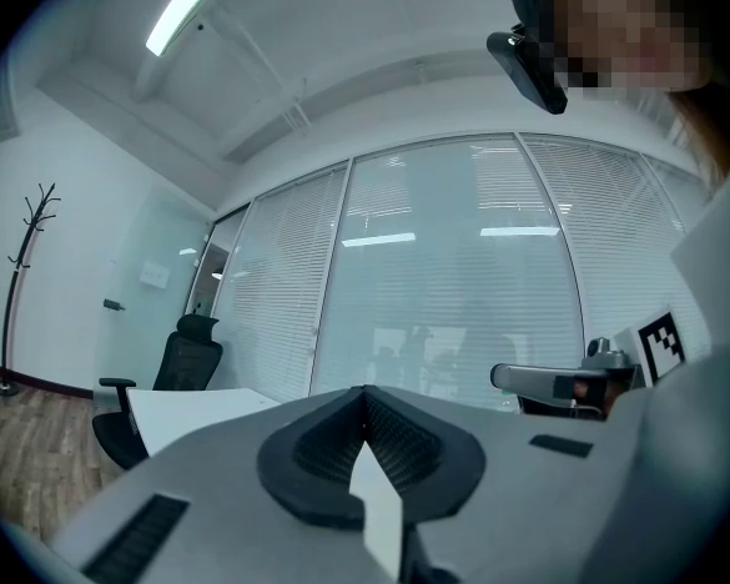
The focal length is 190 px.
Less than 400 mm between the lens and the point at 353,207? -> No.
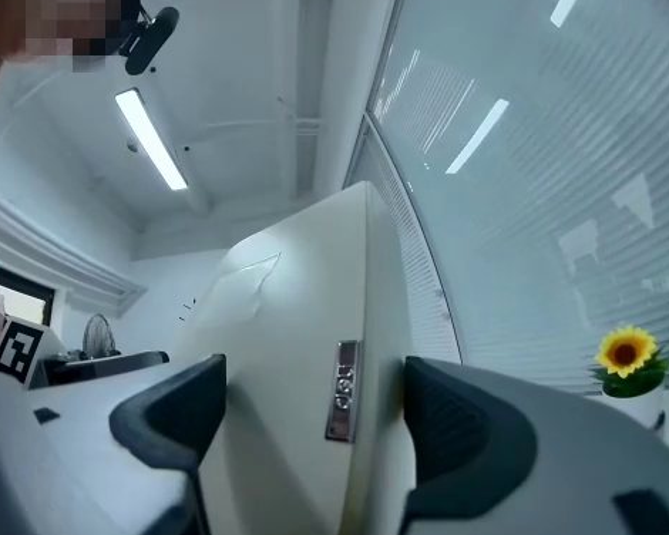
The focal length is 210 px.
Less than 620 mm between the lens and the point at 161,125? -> No.
